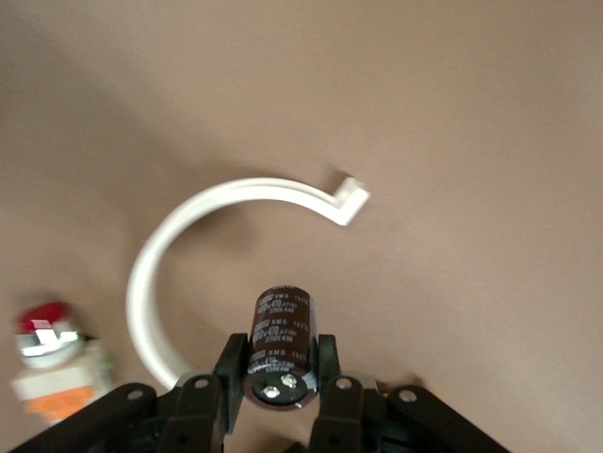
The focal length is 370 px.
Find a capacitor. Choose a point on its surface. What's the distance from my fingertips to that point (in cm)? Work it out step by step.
Where the fingertips would meet: at (281, 368), depth ≈ 16.4 cm
Capacitor: at (279, 381), depth ≈ 13.3 cm
Ahead = object depth - fingertip depth = 13.3 - 16.4 = -3.1 cm
Right of the fingertips ≈ 0.1 cm
Down from the fingertips ≈ -0.7 cm
Distance = sqrt(ahead^2 + right^2 + down^2) = sqrt((-3.1)^2 + 0.1^2 + (-0.7)^2) = 3.2 cm
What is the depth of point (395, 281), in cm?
26.4
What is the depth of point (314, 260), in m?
0.248
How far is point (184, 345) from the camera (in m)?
0.250
